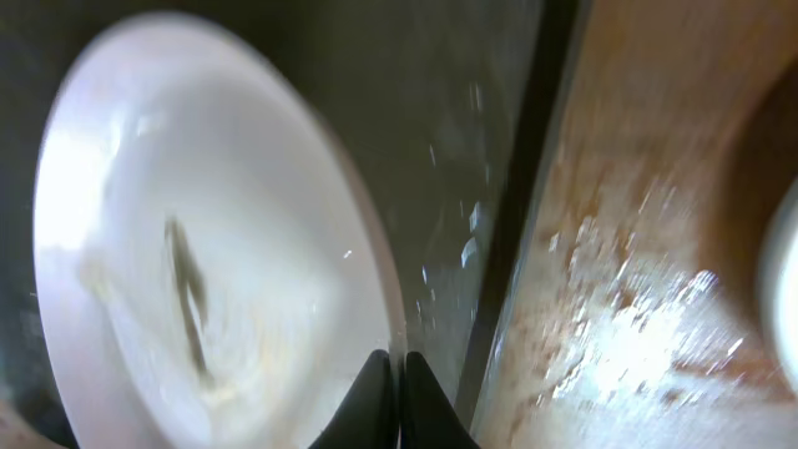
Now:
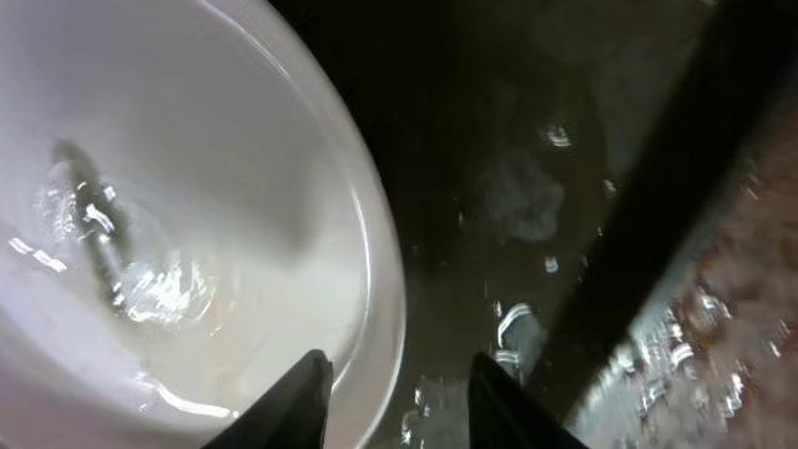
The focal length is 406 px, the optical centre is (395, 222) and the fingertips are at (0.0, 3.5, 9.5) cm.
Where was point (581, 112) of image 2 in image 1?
[485, 86]
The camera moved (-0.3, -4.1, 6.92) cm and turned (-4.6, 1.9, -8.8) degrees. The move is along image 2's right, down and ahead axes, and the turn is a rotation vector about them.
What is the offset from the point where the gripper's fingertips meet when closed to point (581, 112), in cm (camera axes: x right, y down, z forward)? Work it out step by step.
Match in image 1: (485, 86)
Lens distortion: small
With the camera's turn undone = (485, 86) rotated by (4.6, -1.9, 8.8) degrees = (496, 65)
Parallax in x = 496 - 581 = -85 px
Pixels from centre = 496 - 395 = 101 px
Depth = (focal length * move right - pixels from centre * move ahead) / parallax = (406 * (-0.3) - 101 * 6.92) / (-85) = (-121.8 - 698.92) / (-85) = -820.72 / (-85) = 9.7 cm
Right of the camera = (x - centre x) * depth / focal length = (581 - 395) * 9.7 / 406 = 4.4 cm
Down from the camera = (y - centre y) * depth / focal length = (112 - 222) * 9.7 / 406 = -2.6 cm
Offset = (right, down, depth) - fingertips = (4.4, -2.6, 9.7) - (0.0, 3.5, 9.5) = (4.4, -6.1, 0.2) cm
If I closed now, would that point be between the fingertips? no
